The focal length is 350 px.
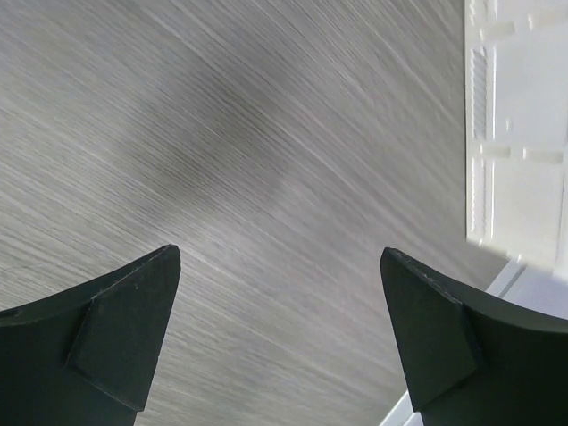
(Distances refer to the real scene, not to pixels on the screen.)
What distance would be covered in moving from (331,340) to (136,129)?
0.22 metres

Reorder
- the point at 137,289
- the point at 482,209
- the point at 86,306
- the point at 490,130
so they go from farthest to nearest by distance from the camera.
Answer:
1. the point at 482,209
2. the point at 490,130
3. the point at 137,289
4. the point at 86,306

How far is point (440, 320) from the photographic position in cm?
9.3

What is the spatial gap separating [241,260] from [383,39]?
18.2 centimetres

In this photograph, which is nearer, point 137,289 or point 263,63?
point 137,289

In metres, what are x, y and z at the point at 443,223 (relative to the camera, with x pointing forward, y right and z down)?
(0.296, 0.135, 0.009)

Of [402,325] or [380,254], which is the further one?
[380,254]

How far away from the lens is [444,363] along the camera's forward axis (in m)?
0.09

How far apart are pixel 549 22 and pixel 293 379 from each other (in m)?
0.30

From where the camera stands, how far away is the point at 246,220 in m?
0.24

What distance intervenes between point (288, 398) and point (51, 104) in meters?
0.28

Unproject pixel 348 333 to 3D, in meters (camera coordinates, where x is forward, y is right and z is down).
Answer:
(0.297, 0.055, 0.103)

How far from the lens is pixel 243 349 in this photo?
10.63 inches

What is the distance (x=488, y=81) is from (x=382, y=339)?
0.733 feet

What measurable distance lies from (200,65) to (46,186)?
114 millimetres

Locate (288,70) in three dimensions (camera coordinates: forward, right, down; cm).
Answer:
(22.4, 0.3, -9.2)

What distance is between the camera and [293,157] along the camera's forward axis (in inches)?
9.48

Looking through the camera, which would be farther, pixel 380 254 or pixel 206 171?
pixel 380 254

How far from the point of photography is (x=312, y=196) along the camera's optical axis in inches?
9.94

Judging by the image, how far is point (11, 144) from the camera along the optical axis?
7.51 inches

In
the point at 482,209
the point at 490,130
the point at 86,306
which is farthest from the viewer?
the point at 482,209

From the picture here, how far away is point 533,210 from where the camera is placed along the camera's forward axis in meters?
0.24

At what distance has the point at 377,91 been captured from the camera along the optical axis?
0.25m
